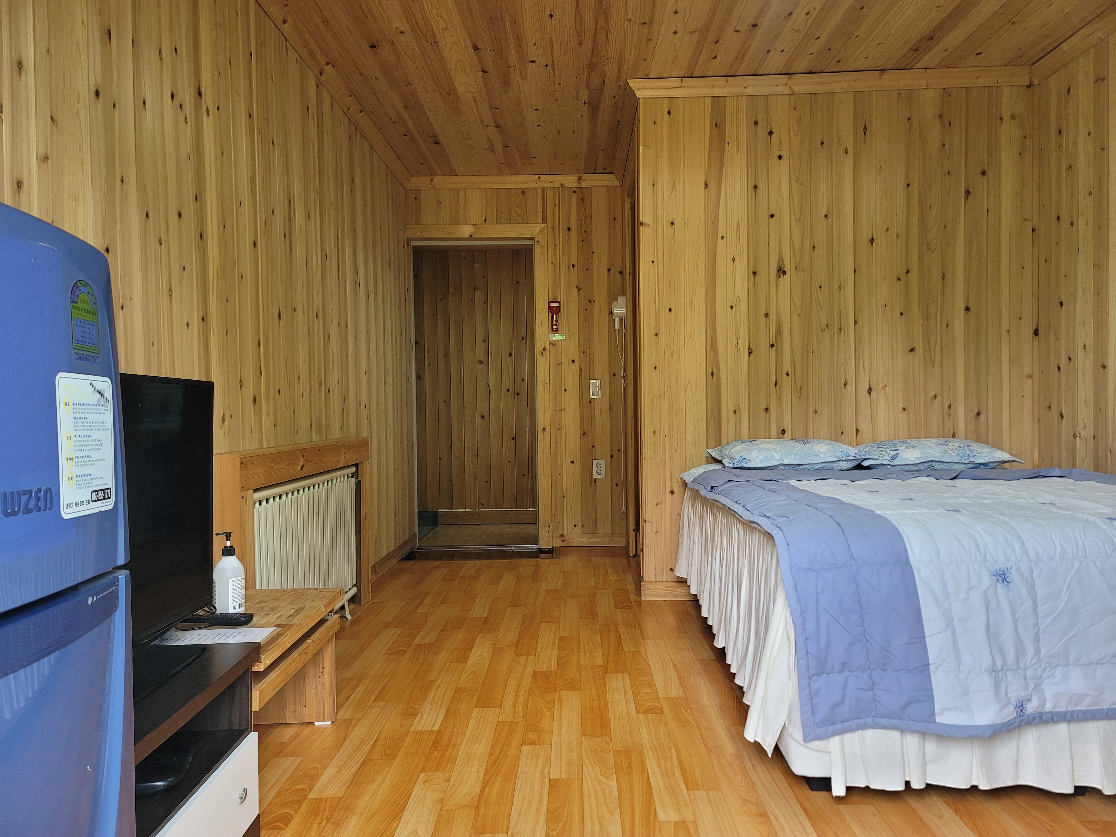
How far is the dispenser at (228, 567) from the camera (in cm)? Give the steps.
Edges: (227, 531), (229, 613)
Physical size ≈ 22.3 cm
Size in pixels = √((229 − 227)² + (613 − 531)²) = 82 px
Focal length ≈ 810 px
Depth = focal length × physical size ÷ size in pixels = 810 × 22.3 ÷ 82 = 220.3 cm
